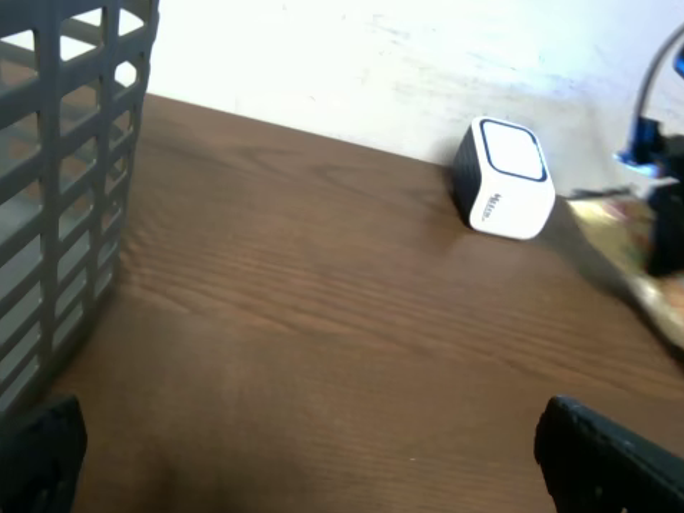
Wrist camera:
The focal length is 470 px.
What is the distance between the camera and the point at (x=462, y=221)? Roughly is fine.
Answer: Estimated at 21 inches.
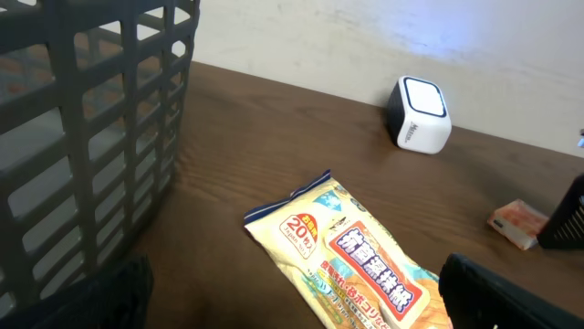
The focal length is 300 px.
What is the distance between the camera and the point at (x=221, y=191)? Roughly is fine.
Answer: Estimated at 13 inches.
